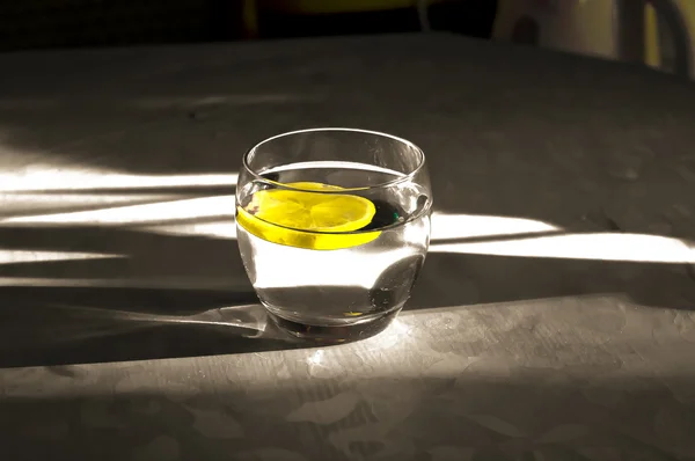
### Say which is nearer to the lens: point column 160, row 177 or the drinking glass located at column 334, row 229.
the drinking glass located at column 334, row 229

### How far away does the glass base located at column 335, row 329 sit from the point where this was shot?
0.556 m

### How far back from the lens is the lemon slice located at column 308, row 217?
0.526 m

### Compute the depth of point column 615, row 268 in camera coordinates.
0.625 m

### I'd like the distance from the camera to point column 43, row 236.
0.652 m

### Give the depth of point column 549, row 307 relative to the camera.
0.589 m

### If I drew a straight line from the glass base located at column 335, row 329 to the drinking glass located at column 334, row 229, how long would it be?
0.054 m

